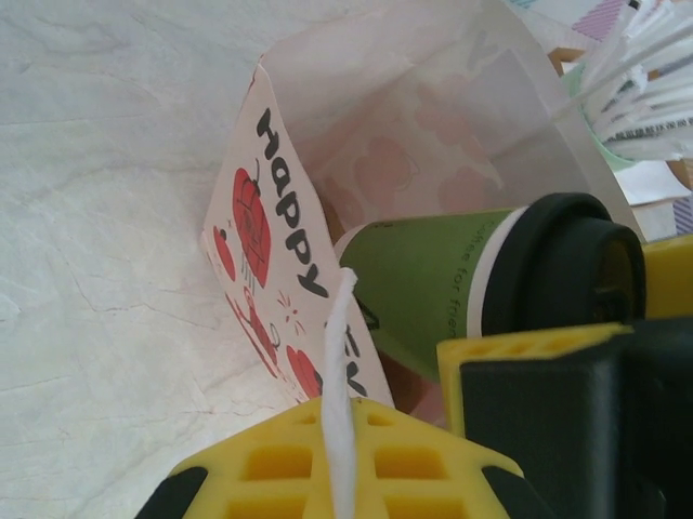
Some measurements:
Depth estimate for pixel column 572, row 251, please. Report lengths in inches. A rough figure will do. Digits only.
5
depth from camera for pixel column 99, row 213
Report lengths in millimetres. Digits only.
340
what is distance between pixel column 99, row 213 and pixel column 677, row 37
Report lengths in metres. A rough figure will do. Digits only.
0.50
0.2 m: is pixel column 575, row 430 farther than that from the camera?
No
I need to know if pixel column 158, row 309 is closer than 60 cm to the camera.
Yes
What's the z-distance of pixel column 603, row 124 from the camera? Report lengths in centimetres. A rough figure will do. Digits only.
35
